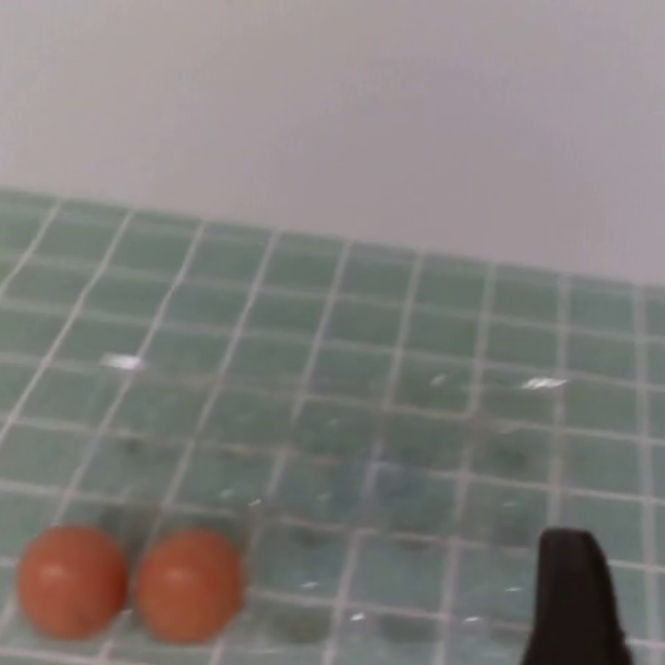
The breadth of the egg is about 1.7 inches.
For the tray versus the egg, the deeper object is the tray.
